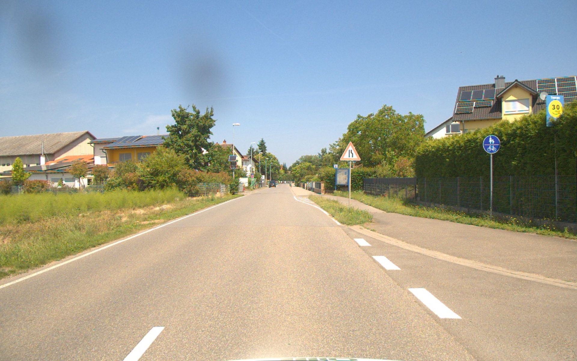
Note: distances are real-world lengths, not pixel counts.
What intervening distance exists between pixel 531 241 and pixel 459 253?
8.64 feet

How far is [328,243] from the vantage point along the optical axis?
1187cm

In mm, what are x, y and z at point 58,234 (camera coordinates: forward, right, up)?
(13805, -6679, -1542)

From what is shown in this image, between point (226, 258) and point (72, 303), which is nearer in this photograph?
point (72, 303)

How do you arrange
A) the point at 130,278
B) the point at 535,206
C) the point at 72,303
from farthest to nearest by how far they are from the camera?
1. the point at 535,206
2. the point at 130,278
3. the point at 72,303

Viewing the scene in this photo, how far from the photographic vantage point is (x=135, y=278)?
7.70m

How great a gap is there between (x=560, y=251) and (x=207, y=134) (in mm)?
50352

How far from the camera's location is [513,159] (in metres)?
16.1

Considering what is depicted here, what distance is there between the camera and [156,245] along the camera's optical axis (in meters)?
12.0

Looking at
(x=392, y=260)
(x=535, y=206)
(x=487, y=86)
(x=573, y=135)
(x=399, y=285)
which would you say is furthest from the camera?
(x=487, y=86)

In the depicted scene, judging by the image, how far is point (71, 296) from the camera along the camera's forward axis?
21.9 feet

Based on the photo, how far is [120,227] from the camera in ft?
55.4

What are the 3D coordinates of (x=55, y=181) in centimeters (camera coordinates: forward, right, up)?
(6471, -3174, -48)

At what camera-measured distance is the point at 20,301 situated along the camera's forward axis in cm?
639

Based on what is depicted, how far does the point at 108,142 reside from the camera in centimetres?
7031

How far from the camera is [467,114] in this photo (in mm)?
47848

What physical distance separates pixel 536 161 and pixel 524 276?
7897 mm

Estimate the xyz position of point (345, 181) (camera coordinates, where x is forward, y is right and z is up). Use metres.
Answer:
(46.37, 4.97, -0.33)

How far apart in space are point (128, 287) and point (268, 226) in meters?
8.80

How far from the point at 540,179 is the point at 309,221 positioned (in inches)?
303

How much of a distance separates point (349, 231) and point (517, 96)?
37.9 meters

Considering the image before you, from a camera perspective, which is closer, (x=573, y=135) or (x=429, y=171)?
(x=573, y=135)

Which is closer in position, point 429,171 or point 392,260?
point 392,260
